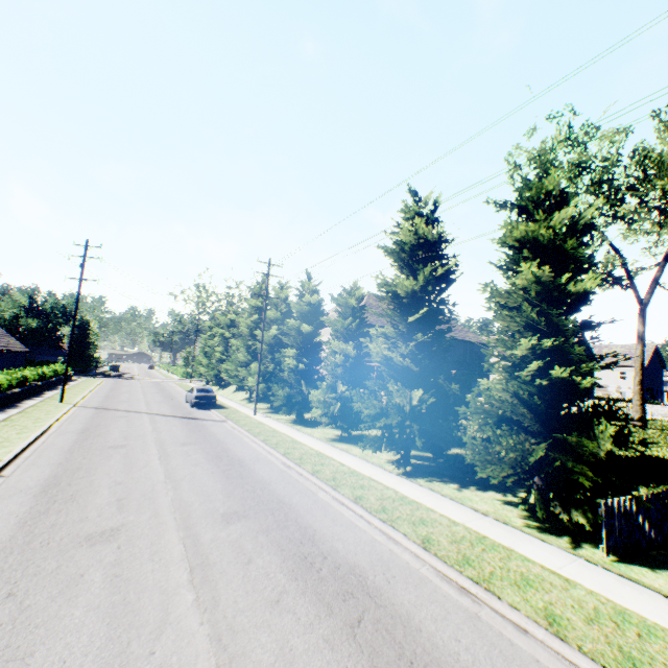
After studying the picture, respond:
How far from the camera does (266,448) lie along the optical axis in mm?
15281

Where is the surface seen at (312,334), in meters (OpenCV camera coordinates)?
(-1.51, 0.04, 23.53)

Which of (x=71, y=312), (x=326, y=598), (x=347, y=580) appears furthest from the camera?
(x=71, y=312)

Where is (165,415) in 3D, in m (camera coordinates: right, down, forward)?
(-11.13, 5.41, 22.06)

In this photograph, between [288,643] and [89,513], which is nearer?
[288,643]

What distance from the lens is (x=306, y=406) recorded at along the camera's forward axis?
2316 cm

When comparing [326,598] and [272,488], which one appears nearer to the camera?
[326,598]

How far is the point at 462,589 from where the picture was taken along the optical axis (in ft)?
20.1

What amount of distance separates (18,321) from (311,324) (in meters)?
58.3

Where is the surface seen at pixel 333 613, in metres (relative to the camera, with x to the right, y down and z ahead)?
(-0.01, 4.40, 5.26)

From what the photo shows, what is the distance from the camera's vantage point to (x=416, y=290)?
45.0 feet

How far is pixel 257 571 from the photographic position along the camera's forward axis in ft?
20.2

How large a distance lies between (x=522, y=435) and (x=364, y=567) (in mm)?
5564

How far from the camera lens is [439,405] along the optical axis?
44.8 feet

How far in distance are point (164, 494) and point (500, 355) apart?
1036 cm

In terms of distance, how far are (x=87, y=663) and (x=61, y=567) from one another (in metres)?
2.51

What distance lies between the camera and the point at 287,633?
4.79 m

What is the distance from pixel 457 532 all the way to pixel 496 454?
3081 millimetres

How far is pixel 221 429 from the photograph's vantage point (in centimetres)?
1906

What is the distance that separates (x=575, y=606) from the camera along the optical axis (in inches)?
224

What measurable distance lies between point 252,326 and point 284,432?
16.4m

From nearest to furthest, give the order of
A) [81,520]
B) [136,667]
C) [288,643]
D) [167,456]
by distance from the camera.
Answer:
[136,667], [288,643], [81,520], [167,456]

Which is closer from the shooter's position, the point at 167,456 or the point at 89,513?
the point at 89,513
